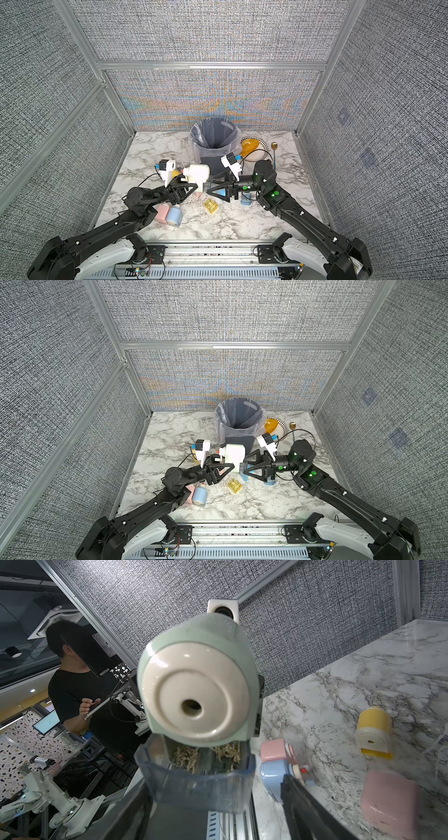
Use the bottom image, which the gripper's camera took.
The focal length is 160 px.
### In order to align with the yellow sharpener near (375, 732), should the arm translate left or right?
right

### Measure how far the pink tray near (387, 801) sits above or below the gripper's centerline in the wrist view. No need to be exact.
0.14 meters down

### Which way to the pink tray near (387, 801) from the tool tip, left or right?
right

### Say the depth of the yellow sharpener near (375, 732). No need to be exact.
~0.29 meters

